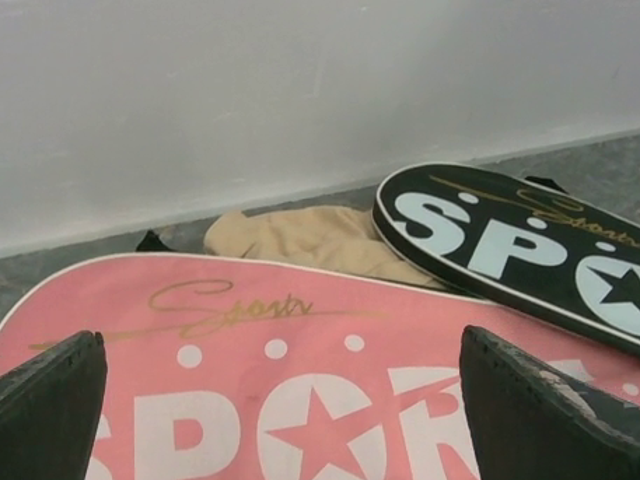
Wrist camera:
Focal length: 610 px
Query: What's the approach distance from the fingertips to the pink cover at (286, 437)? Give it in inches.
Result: 3.9
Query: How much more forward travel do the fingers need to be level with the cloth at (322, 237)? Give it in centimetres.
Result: 31.9
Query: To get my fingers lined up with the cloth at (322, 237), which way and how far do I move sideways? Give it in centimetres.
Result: right: 3.7
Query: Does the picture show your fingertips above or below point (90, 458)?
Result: above
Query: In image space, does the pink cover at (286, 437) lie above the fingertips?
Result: no
